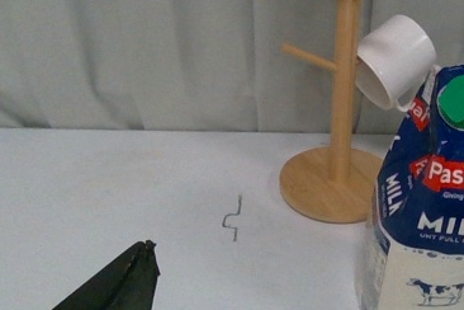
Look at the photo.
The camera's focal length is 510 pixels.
(1) Report the distance the milk lies ahead of the fingertips along the gripper's heading.
A: 12.2 inches
B: 50.3 inches
C: 24.8 inches
D: 6.0 inches
Solution: D: 6.0 inches
(2) Would you need to slide right to line up with the milk?
A: Yes
B: No
Solution: A: Yes
